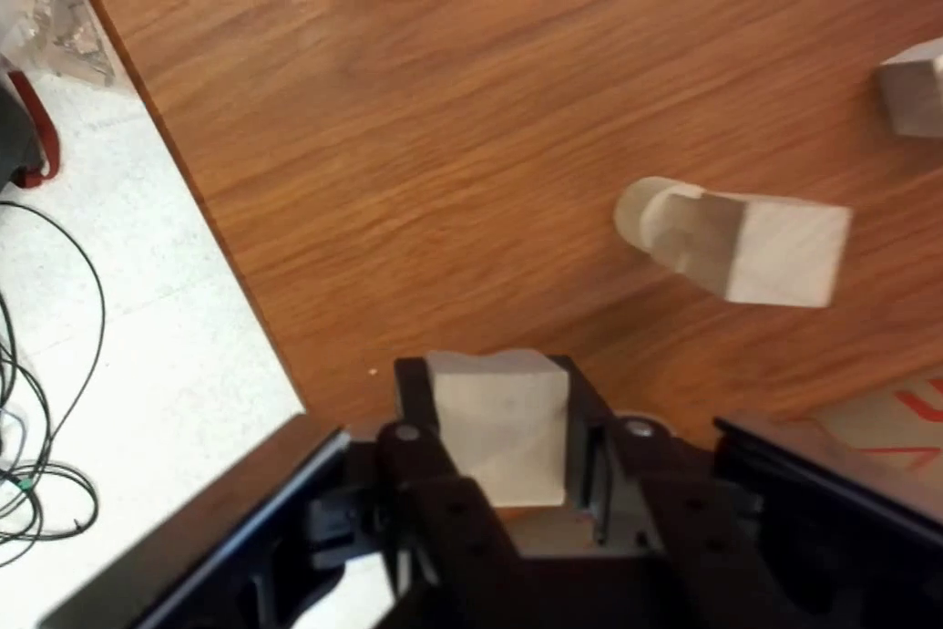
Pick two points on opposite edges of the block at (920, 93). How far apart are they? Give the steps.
True size ≈ 3.2 cm
Edge pixels: (920, 44), (920, 136)
Size in the image = 136 − 44 = 92 px
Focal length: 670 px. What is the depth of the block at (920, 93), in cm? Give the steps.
Depth = focal length × true size ÷ size in the image = 670 × 3.2 ÷ 92 = 23.3 cm
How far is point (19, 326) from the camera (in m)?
1.06
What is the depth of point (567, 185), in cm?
27.6
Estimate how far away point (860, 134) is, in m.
0.27
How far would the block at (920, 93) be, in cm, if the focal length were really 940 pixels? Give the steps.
Depth = focal length × true size ÷ size in the image = 940 × 3.2 ÷ 92 = 32.7 cm
